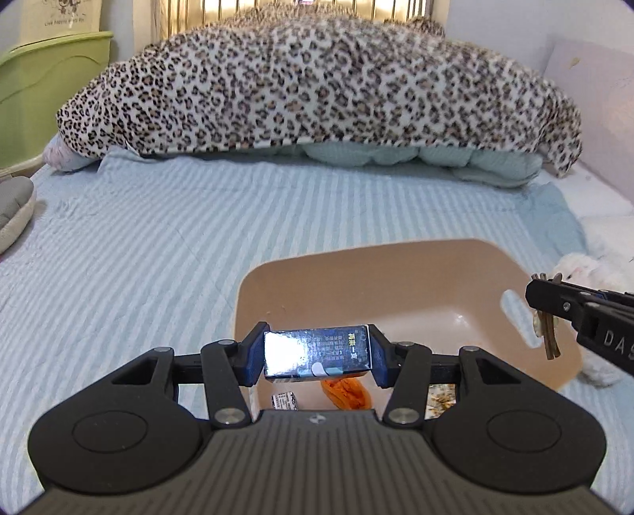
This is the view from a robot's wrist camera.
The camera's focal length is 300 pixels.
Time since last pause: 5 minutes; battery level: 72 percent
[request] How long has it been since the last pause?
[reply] 5 minutes
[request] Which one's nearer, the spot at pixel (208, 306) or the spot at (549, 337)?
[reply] spot at (549, 337)
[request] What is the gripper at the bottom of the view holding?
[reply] a dark blue glossy box
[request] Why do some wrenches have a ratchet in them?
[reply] A ratchet lets you keep turning a bolt in one direction without lifting the wrench off and repositioning it.
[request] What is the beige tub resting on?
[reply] the bed with the light blue striped cover
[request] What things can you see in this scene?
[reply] a bed, a leopard-print blanket, a beige tub, a dark blue box, something orange, a green bin and black gripper arms
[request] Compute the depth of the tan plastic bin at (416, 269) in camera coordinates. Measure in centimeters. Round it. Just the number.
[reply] 31
